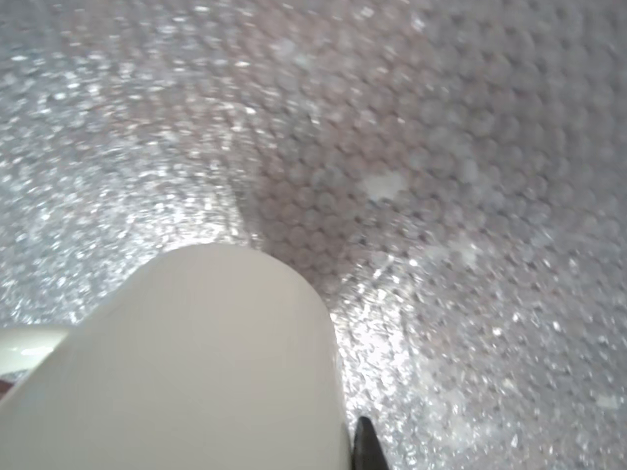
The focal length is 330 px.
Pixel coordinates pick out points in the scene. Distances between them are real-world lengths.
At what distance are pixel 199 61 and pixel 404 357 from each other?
0.555 ft

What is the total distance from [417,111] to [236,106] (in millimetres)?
83

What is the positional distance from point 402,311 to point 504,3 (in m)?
0.132

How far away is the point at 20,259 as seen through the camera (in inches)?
7.92

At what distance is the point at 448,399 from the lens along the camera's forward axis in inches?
6.93

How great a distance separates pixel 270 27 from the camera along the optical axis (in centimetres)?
14.8

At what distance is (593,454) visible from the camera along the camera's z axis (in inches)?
6.65

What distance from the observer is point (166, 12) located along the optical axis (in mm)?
154

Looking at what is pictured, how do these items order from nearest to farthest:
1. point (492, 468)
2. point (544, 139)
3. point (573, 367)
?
point (544, 139), point (573, 367), point (492, 468)

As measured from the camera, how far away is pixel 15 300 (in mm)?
209

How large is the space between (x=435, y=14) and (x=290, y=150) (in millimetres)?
81

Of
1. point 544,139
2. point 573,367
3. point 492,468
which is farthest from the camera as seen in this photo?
point 492,468

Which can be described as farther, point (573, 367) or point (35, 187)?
point (35, 187)

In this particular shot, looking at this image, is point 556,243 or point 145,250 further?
point 145,250

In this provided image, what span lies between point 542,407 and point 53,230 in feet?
0.915

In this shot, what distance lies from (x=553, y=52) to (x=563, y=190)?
54 millimetres

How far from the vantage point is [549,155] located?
13.9 centimetres

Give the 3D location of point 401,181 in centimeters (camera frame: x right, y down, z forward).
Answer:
(4.1, -2.3, 15.3)

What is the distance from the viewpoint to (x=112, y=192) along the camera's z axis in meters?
0.181

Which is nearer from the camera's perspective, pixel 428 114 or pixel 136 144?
pixel 428 114

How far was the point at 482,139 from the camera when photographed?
5.61 inches

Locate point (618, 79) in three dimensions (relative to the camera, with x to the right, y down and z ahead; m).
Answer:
(0.124, -0.059, 0.128)

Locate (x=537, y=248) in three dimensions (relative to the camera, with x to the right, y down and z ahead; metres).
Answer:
(0.105, 0.006, 0.149)
